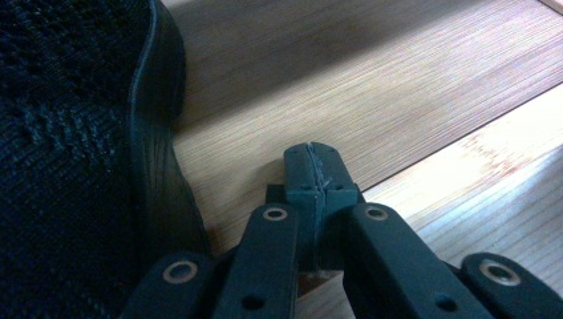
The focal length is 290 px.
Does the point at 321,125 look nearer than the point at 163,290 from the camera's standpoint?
No

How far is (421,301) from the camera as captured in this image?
46 millimetres

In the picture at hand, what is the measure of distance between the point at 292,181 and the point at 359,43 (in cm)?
9.8

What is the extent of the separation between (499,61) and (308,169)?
0.115m

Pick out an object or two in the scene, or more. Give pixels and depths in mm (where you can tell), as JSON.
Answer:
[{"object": "bamboo shelf", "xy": [399, 80], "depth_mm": 132}, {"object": "dark mesh shoe", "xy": [65, 133]}]

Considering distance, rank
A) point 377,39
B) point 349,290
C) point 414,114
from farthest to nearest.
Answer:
point 377,39 → point 414,114 → point 349,290

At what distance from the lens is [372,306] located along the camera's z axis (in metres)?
0.061

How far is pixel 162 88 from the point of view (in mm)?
103

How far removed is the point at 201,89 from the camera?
5.52 inches

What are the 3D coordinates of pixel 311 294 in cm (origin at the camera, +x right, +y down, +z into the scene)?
(1.0, 4.3, 9.1)

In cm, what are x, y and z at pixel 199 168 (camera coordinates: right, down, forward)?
(-3.4, 0.4, 12.2)

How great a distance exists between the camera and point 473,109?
0.400 feet

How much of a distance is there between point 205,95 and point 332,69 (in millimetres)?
63

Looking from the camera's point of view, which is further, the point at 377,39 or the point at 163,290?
the point at 377,39

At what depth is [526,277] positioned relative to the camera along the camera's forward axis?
52 millimetres

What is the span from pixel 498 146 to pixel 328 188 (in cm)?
8.4

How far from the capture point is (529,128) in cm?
11.5

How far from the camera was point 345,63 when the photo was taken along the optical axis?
14.0 cm
